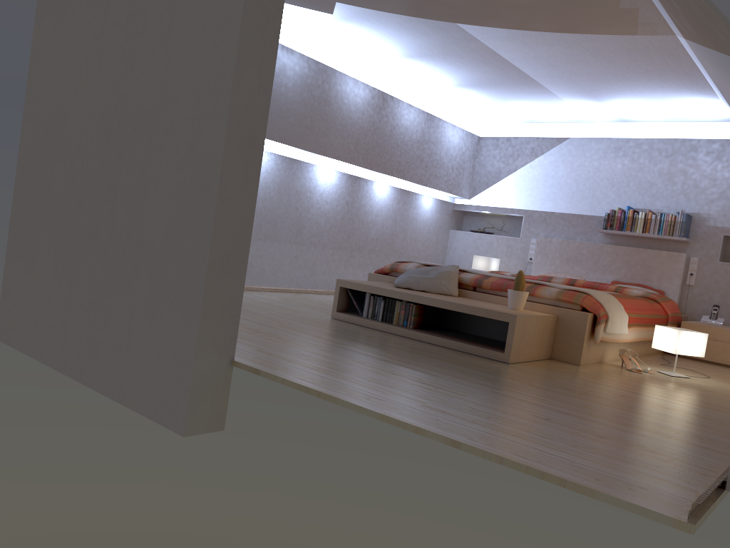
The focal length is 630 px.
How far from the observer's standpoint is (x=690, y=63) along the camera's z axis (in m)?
4.99

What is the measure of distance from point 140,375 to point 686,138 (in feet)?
20.2

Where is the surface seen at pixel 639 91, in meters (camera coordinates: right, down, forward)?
(2.56, -1.70, 5.91)

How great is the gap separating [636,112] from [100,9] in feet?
17.7

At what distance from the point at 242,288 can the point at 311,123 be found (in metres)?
3.43

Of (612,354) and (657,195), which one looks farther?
(657,195)

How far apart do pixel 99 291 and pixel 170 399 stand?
31.3 inches

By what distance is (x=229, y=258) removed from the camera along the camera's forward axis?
274cm

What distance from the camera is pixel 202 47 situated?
2760 mm

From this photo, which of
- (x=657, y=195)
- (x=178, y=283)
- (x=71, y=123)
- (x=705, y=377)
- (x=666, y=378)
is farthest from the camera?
(x=657, y=195)

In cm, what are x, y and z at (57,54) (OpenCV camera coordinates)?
(-177, -126, 363)

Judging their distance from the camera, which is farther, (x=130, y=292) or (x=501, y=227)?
(x=501, y=227)

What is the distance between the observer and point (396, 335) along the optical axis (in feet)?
14.4

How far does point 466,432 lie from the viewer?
7.25 ft

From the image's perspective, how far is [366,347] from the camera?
3.69 meters

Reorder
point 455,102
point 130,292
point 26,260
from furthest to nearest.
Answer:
1. point 455,102
2. point 26,260
3. point 130,292

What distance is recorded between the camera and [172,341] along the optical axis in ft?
9.12

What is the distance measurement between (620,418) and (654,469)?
2.41ft

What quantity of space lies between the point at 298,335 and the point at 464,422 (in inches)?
65.1

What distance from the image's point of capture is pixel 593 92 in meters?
6.15

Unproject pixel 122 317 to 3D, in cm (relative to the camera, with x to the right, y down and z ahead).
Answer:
(-116, 21, 304)

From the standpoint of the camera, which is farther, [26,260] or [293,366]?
[26,260]

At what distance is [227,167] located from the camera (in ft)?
8.72
